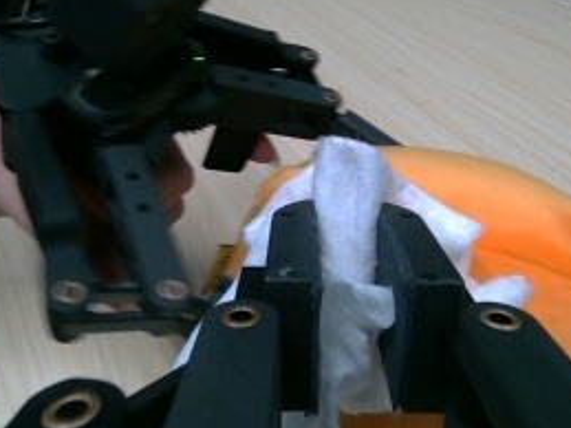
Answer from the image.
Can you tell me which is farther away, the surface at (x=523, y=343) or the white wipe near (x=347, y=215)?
the white wipe near (x=347, y=215)
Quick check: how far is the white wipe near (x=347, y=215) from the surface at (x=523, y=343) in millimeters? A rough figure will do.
49 millimeters
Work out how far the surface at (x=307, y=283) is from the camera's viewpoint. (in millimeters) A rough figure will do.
71 millimeters
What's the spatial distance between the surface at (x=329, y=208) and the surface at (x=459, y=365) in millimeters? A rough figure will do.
46 millimeters
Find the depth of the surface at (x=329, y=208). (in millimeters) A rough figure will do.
105 millimeters
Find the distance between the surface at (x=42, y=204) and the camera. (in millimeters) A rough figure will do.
115 millimeters
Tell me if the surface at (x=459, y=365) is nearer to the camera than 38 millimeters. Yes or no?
no
